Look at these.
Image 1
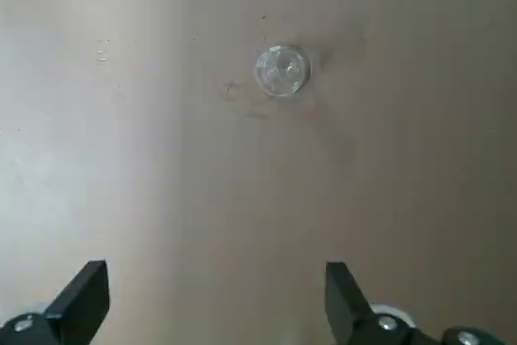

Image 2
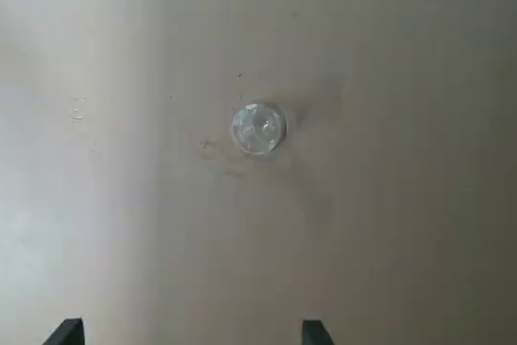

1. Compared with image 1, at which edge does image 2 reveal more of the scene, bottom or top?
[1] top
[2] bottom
[1] top
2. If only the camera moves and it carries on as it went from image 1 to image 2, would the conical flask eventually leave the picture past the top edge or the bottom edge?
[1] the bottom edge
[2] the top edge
[1] the bottom edge
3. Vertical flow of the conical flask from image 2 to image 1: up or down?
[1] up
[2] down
[1] up
